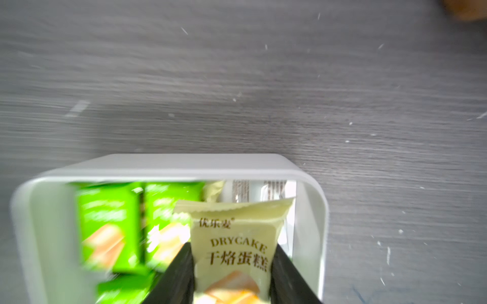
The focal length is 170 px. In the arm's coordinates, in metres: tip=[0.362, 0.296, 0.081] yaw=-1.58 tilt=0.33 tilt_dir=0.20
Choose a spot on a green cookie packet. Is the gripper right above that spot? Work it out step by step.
Green cookie packet: pixel (168, 226)
Where the gripper would land: (238, 250)
Offset right in the image: about -0.055 m
Offset up in the image: about -0.006 m (measured in the arm's xy plane; from this camera angle, the point appears above the landing spot)
Image right, in the arm's axes = (cos(yaw), sin(yaw)) = (cos(-1.58), sin(-1.58)) = (-0.009, -1.000)
Image up, in the arm's axes = (-sin(yaw), cos(yaw)) = (1.000, -0.009)
Move = offset right * image right + offset up * image up = -0.055 * (-0.009, -1.000) + (-0.006) * (1.000, -0.009) = (-0.006, 0.055) m
Goal = tip + move = (0.362, 0.296) + (-0.006, 0.055) = (0.356, 0.351) m
Distance to move = sqrt((-0.006)^2 + 0.055^2) = 0.055 m
Lined up (within 0.02 m)? 0.055 >= 0.02, so no
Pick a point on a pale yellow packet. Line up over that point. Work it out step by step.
Pale yellow packet: pixel (236, 231)
Where the gripper would land: (238, 250)
Offset right in the image: about 0.001 m
Offset up in the image: about 0.024 m
Image right, in the arm's axes = (cos(yaw), sin(yaw)) = (cos(-1.58), sin(-1.58)) = (-0.009, -1.000)
Image up, in the arm's axes = (-sin(yaw), cos(yaw)) = (1.000, -0.009)
Move = offset right * image right + offset up * image up = 0.001 * (-0.009, -1.000) + 0.024 * (1.000, -0.009) = (0.024, -0.001) m
Goal = tip + move = (0.362, 0.296) + (0.024, -0.001) = (0.386, 0.295) m
Distance to move = sqrt(0.024^2 + (-0.001)^2) = 0.024 m
Lined up before moving (within 0.02 m)? 0.024 >= 0.02, so no
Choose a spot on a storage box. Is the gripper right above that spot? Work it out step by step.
Storage box: pixel (59, 283)
Where the gripper would land: (238, 250)
Offset right in the image: about -0.120 m
Offset up in the image: about -0.034 m
Image right, in the arm's axes = (cos(yaw), sin(yaw)) = (cos(-1.58), sin(-1.58)) = (-0.009, -1.000)
Image up, in the arm's axes = (-sin(yaw), cos(yaw)) = (1.000, -0.009)
Move = offset right * image right + offset up * image up = -0.120 * (-0.009, -1.000) + (-0.034) * (1.000, -0.009) = (-0.033, 0.120) m
Goal = tip + move = (0.362, 0.296) + (-0.033, 0.120) = (0.329, 0.416) m
Distance to move = sqrt((-0.033)^2 + 0.120^2) = 0.124 m
Lined up (within 0.02 m)? 0.124 >= 0.02, so no
